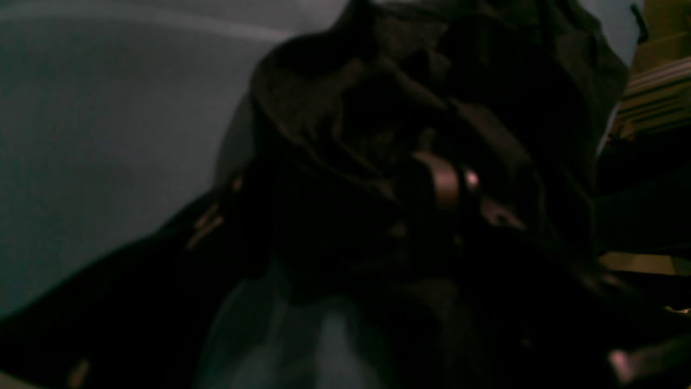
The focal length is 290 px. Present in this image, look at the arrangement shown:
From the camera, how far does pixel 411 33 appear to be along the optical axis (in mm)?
171

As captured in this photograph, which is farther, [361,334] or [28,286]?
[361,334]

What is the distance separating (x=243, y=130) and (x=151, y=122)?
38 millimetres

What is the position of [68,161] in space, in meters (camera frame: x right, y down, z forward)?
(-0.111, -0.014, 0.114)

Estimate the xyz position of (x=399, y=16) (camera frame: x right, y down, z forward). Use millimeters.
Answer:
(29, -109, 175)

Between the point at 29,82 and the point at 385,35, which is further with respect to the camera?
the point at 385,35

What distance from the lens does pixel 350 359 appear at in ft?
0.465

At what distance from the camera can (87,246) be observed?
0.371ft

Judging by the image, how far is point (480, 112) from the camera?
165mm

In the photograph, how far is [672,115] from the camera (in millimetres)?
617

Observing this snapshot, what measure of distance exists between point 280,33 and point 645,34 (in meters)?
0.649

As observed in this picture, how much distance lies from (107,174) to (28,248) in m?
0.037

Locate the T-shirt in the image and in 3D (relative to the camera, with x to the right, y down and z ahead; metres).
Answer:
(432, 80), at (0.044, -0.064, 0.160)

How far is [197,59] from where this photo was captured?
5.47 inches

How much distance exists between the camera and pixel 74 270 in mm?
110

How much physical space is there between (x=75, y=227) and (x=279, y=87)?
0.101m

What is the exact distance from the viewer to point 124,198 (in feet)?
0.397
